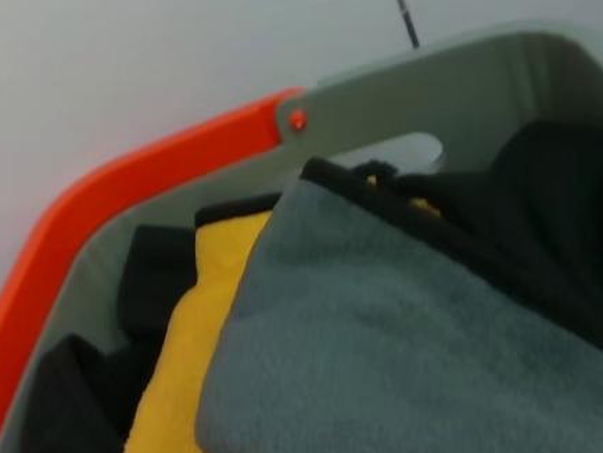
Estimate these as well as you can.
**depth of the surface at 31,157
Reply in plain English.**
That's 426 mm.

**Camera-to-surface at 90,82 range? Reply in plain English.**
I'd estimate 429 mm.

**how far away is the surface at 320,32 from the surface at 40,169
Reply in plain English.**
Just about 170 mm.

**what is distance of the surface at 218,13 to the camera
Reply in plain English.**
Its depth is about 441 mm.

